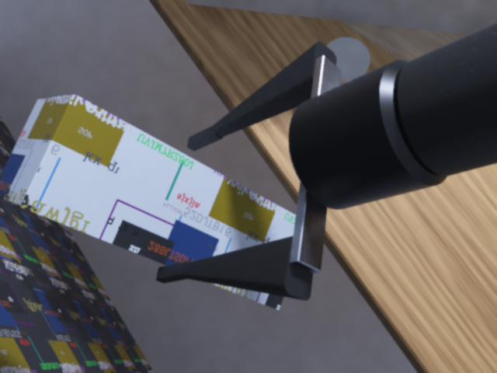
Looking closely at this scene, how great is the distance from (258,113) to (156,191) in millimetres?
78

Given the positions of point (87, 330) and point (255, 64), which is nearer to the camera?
point (255, 64)

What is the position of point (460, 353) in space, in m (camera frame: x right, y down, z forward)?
(0.175, 0.138, 0.473)

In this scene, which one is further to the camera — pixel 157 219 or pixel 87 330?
pixel 87 330

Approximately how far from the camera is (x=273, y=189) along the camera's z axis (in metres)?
1.295

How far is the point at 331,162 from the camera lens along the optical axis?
0.827ft

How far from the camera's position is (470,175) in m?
0.517

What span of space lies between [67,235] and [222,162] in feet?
1.226

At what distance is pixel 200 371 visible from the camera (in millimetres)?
1185

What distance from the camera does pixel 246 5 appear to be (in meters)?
0.555

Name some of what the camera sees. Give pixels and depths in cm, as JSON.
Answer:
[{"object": "box", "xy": [133, 189], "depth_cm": 33.6}]

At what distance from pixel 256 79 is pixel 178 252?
239mm

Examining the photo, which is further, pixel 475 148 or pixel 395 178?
pixel 395 178

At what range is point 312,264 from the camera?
26.6 centimetres

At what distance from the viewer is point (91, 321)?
36.23 inches

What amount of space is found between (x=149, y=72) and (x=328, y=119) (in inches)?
46.54

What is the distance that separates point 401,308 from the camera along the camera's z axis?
19.03 inches

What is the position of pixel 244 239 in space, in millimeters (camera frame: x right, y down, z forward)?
(-3, 36, 386)
